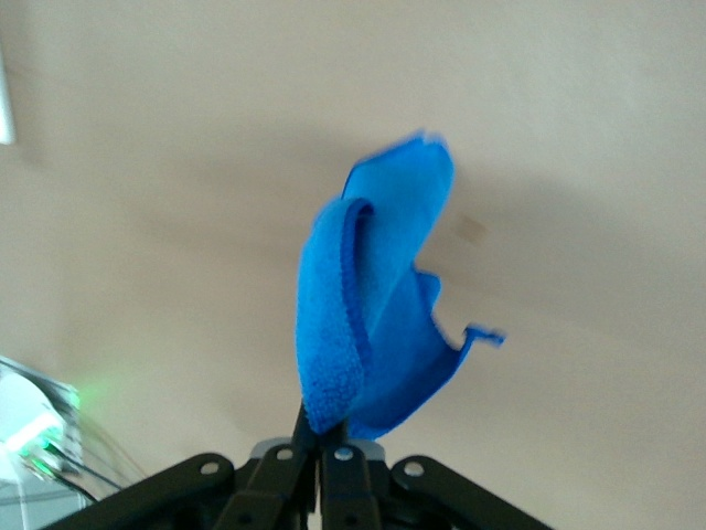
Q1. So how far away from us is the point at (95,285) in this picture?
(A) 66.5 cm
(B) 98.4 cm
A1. (A)

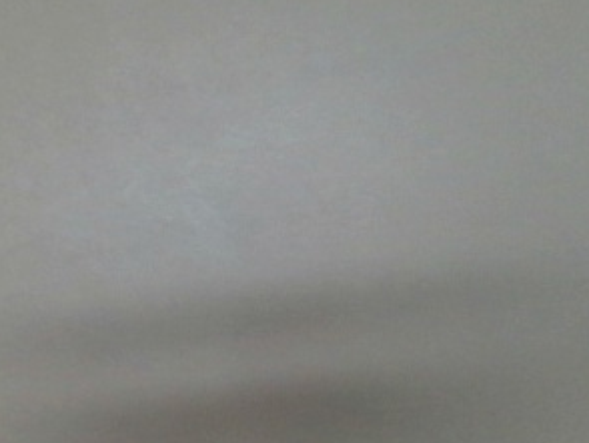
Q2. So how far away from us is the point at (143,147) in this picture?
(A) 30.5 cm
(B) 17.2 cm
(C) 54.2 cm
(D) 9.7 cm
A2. (C)

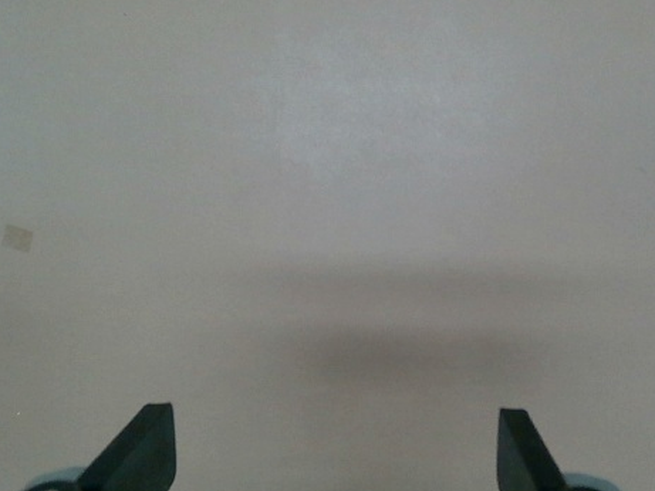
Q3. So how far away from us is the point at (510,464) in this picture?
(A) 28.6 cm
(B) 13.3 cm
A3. (B)

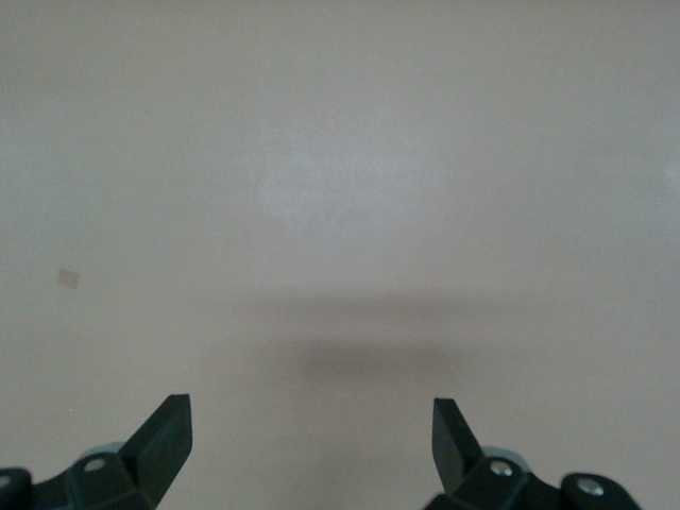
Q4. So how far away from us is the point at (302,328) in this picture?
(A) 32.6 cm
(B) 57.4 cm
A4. (B)

